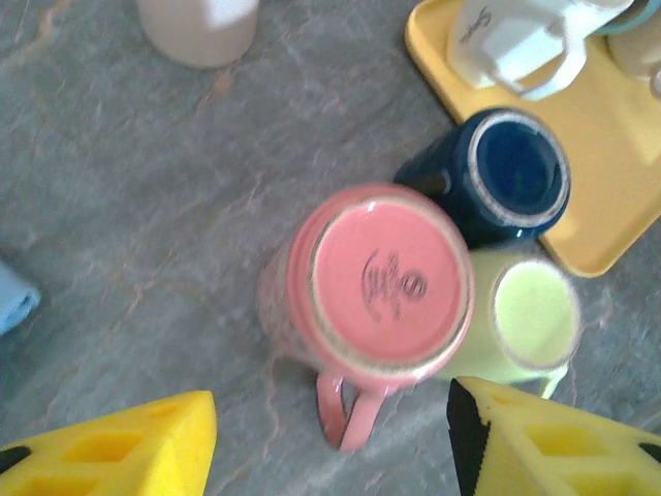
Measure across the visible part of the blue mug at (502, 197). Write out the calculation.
Physical span ≈ 7.8 cm
Edges: (453, 130), (532, 237)
Span in pixels = sqrt((532 - 453)^2 + (237 - 130)^2) = 133 px
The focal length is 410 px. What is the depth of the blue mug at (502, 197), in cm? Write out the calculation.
Depth = focal length * physical span / span in pixels = 410 * 7.8 / 133 = 24.0 cm
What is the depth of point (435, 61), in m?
0.337
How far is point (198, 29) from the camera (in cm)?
24.9
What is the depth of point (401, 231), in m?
0.174
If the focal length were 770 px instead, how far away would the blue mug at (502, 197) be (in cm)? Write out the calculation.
Depth = focal length * physical span / span in pixels = 770 * 7.8 / 133 = 45.2 cm
